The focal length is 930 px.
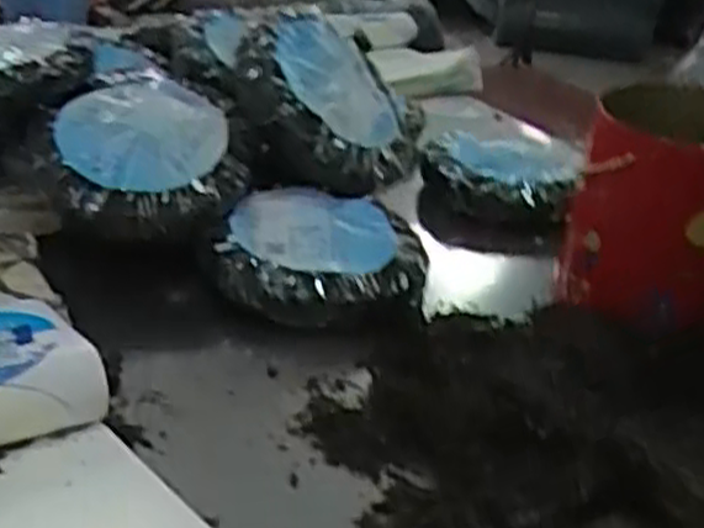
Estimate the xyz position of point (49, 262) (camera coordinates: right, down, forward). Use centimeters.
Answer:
(-25.9, -0.2, 79.1)

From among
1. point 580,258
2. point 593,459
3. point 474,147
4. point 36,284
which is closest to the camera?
point 593,459

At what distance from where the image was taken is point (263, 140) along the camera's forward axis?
0.90m

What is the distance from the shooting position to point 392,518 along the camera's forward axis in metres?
0.59

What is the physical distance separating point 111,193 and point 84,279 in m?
0.08

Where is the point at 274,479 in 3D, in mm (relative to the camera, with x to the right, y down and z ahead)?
(-51, 142, 617)

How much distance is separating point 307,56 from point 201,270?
0.23 metres

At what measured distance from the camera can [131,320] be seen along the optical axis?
32.23 inches

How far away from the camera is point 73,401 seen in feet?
1.96

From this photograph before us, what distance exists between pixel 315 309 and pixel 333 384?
7.7cm

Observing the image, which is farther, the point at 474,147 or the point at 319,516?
the point at 474,147

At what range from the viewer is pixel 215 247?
797 mm

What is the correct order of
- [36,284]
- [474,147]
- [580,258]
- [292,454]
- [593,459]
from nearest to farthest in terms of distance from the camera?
[593,459] → [292,454] → [36,284] → [580,258] → [474,147]

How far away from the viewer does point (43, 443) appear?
1.972ft

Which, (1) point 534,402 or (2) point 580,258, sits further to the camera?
(2) point 580,258

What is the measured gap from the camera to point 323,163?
2.867 feet

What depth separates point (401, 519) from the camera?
1.922 feet

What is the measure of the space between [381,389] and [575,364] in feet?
0.47

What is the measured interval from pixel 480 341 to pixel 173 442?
271 mm

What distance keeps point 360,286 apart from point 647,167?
0.816 feet

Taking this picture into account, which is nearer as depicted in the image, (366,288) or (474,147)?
(366,288)

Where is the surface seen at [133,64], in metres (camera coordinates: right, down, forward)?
(-0.221, -0.202, 0.936)

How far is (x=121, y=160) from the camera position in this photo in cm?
80.5
